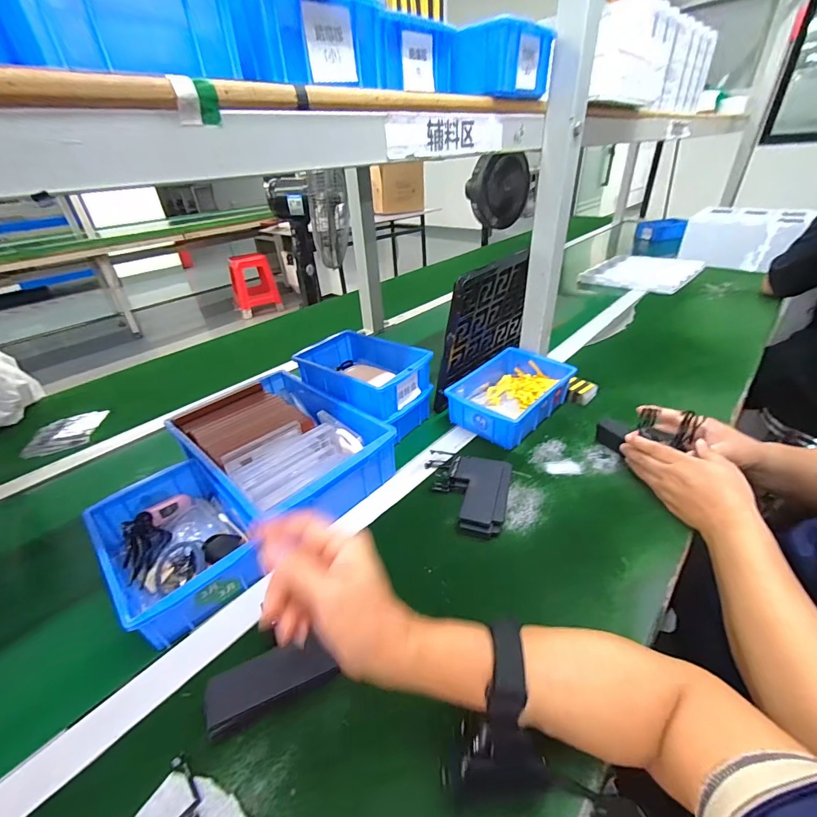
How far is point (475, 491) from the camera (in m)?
0.507
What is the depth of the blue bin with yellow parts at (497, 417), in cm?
66.8
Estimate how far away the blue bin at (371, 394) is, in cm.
65.4
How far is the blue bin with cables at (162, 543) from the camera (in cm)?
44.6
